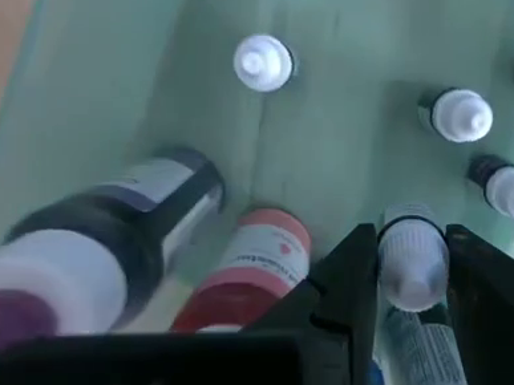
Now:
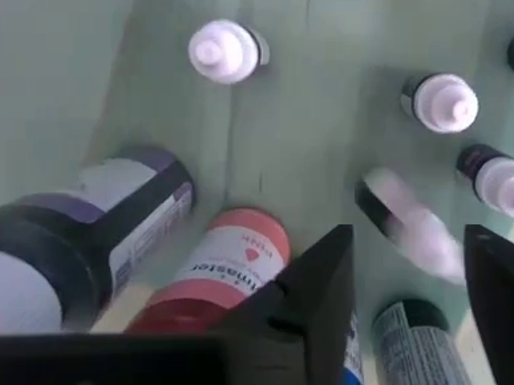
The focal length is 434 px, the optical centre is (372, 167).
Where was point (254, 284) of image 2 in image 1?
[291, 275]
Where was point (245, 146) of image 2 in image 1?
[273, 150]
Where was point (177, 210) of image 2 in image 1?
[211, 207]
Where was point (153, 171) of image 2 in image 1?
[190, 171]
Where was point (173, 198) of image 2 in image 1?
[208, 195]
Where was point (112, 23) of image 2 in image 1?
[158, 34]
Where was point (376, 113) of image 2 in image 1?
[395, 123]
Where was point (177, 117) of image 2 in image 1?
[212, 122]
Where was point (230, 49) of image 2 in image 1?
[271, 61]
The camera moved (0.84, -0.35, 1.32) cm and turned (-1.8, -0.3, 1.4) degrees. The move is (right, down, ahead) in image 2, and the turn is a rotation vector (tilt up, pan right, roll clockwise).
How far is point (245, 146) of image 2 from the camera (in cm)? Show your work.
In image 1: (273, 150)
Lens distortion: small
Without the rotation = (273, 150) rotated by (1.8, 0.3, -1.4) degrees = (275, 139)
Disparity in x = 275 - 245 = 30 px
Pixels from centre = 275 - 372 = -97 px
Depth = (focal length × move right - pixels from centre × move ahead) / disparity = (434 × 0.84 - (-97) × 1.32) / 30 = (364.56 - (-128.04)) / 30 = 492.6 / 30 = 16.4 cm
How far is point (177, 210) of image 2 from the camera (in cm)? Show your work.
In image 1: (211, 207)
Lens distortion: small
Without the rotation = (211, 207) rotated by (1.8, 0.3, -1.4) degrees = (215, 197)
Disparity in x = 215 - 177 = 38 px
Pixels from centre = 215 - 372 = -157 px
Depth = (focal length × move right - pixels from centre × move ahead) / disparity = (434 × 0.84 - (-157) × 1.32) / 38 = (364.56 - (-207.24)) / 38 = 571.8 / 38 = 15.0 cm
